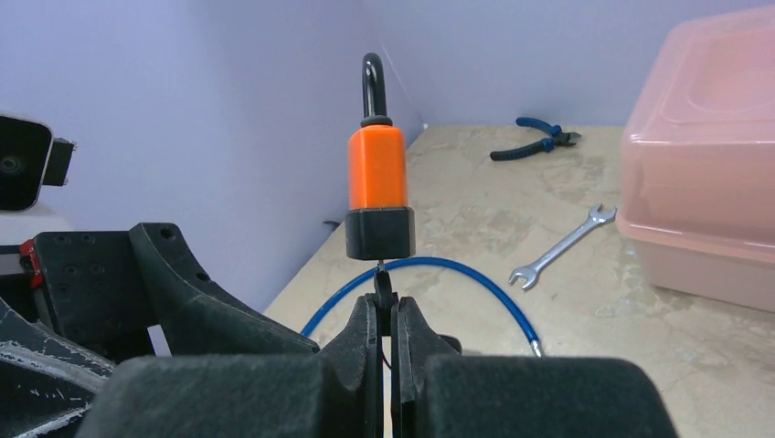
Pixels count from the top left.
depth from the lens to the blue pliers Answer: About 66.8 centimetres.
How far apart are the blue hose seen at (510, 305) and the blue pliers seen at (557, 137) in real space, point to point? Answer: About 32.6 centimetres.
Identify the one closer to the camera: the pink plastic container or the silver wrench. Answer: The pink plastic container.
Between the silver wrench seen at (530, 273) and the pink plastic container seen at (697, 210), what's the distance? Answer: About 22.5 centimetres.
